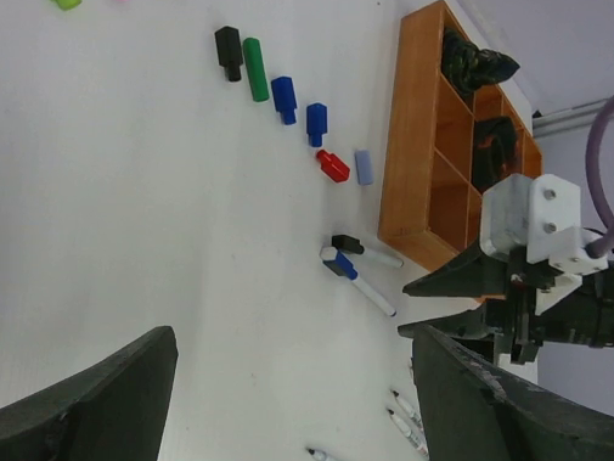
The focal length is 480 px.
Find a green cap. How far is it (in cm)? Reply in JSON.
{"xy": [252, 51], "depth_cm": 33.0}
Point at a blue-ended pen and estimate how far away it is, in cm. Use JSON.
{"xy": [338, 264], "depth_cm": 38.0}
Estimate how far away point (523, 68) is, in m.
0.777
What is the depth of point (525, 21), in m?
0.671
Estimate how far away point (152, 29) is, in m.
0.280
